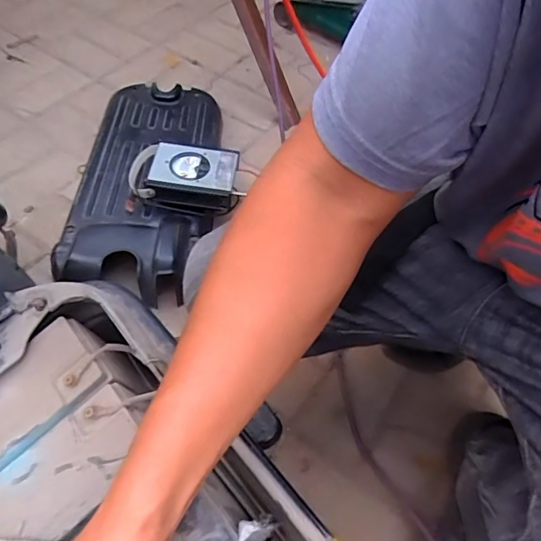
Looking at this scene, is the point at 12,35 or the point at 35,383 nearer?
the point at 35,383

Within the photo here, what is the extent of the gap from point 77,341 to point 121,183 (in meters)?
0.493

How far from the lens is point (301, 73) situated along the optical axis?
3.795ft

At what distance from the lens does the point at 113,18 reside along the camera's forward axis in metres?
1.133

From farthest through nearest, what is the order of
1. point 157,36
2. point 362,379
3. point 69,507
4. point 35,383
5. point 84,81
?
point 157,36 > point 84,81 > point 362,379 > point 35,383 > point 69,507

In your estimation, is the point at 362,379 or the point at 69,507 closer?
the point at 69,507

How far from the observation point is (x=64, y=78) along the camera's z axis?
1.034m

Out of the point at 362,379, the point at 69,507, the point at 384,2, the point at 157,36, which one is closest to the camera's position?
the point at 384,2

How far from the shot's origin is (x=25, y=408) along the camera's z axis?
38.6cm

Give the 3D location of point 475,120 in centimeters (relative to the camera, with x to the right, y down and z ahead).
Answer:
(10.5, -7.7, 24.8)

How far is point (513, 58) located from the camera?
0.216 metres

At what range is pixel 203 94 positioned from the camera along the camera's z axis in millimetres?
1028

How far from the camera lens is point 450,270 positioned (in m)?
0.419

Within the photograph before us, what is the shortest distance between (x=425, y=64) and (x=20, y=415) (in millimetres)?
375

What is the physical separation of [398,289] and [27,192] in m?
0.708

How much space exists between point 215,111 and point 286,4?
10.99 inches

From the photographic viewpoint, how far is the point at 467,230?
1.243ft

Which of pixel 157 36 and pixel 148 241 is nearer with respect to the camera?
pixel 148 241

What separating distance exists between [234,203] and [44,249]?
33.0 centimetres

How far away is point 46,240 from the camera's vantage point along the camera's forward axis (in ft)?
2.741

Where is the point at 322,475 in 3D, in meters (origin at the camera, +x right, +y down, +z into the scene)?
(0.069, 0.271, 0.651)

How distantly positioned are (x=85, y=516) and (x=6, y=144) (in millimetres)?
795

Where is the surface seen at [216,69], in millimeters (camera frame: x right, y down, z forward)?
(-128, -475, 1133)
